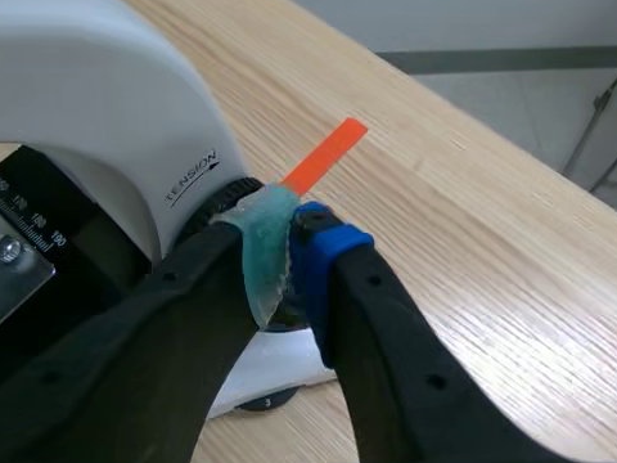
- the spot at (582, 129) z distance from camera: 55.6 inches.
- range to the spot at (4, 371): 6.1 inches.
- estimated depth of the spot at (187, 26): 18.0 inches.
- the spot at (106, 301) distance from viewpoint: 6.7 inches.
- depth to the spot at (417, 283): 14.1 inches.
